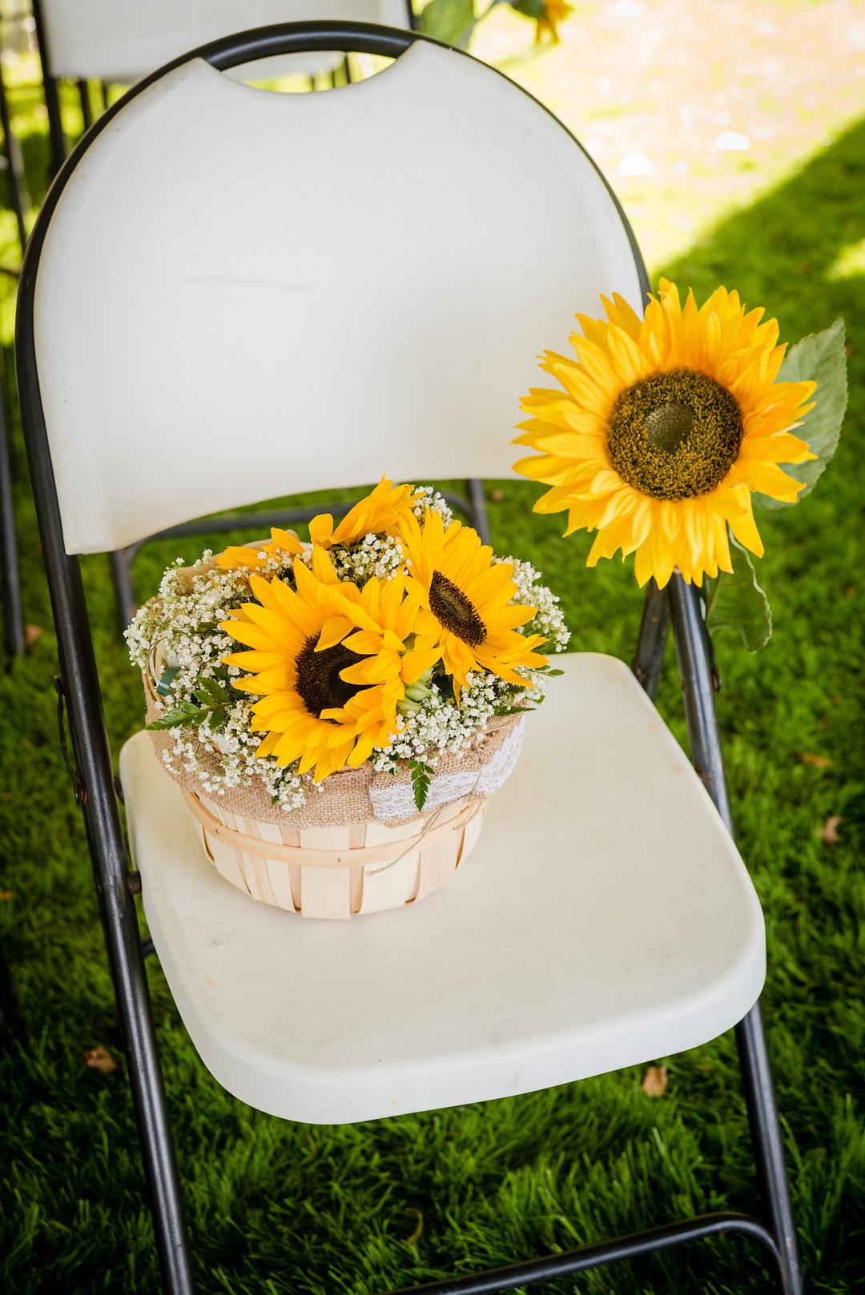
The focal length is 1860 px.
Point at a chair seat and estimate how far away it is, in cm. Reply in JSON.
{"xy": [489, 949], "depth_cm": 114.3}
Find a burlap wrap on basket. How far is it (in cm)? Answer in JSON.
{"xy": [358, 783], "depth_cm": 105.7}
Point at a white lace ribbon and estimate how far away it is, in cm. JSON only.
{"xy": [450, 783], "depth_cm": 107.6}
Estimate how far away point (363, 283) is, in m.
1.293
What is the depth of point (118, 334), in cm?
122.7
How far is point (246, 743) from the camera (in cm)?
105.1
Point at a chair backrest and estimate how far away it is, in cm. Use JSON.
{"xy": [303, 286], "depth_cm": 128.3}
